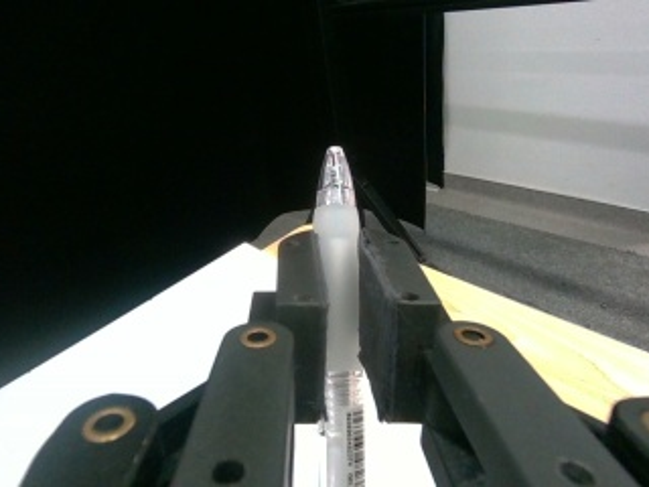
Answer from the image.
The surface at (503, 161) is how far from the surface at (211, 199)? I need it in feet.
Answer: approx 3.6 ft
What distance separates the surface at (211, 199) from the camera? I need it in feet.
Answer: I'd say 3.6 ft.
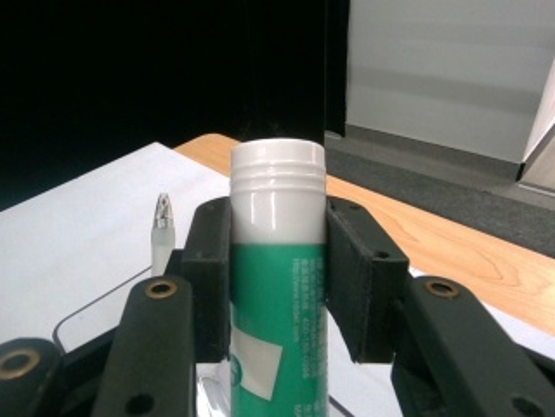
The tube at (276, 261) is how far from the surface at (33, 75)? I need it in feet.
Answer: approx 3.2 ft
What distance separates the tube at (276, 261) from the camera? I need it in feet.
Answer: I'd say 0.3 ft.
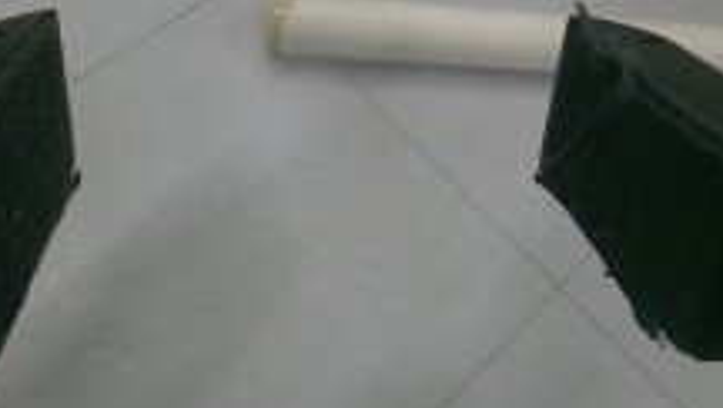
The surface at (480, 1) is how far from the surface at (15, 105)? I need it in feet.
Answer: approx 0.4 ft
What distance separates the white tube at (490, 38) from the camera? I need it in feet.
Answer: I'd say 0.5 ft.
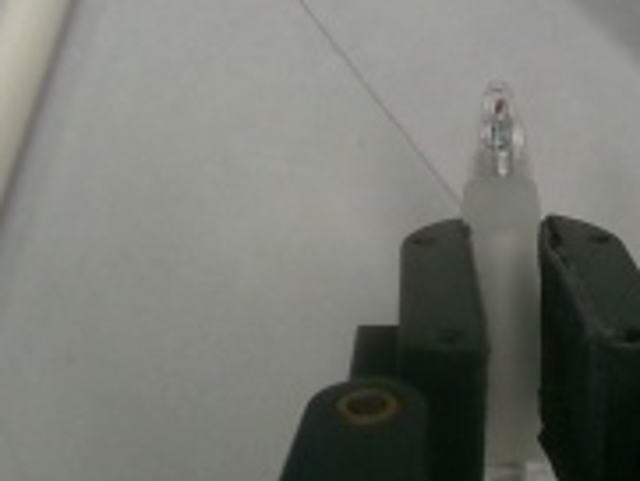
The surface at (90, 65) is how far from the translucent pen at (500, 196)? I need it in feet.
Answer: approx 0.4 ft
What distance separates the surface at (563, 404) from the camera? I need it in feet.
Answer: I'd say 0.3 ft.
